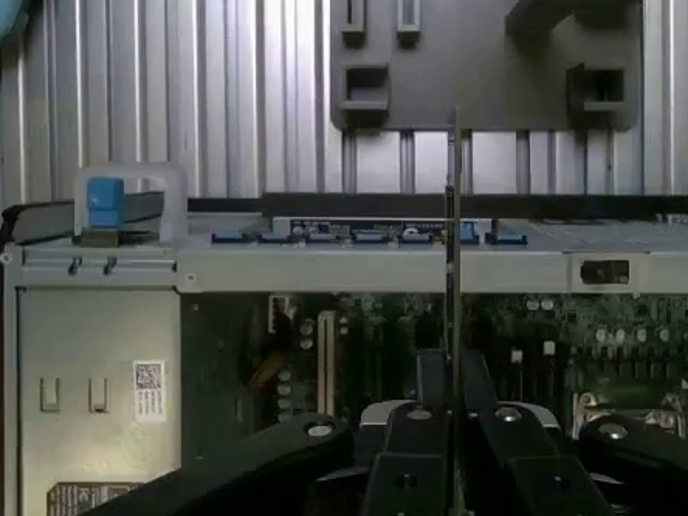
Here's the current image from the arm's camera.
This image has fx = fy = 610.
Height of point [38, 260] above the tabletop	7 inches
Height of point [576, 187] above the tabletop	0 inches
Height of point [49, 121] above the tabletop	0 inches
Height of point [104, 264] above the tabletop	7 inches
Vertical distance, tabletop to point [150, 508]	13 inches
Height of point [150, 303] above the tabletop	7 inches
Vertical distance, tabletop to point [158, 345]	6 inches
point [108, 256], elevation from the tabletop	7 inches
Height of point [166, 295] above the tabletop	7 inches
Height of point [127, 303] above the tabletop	7 inches
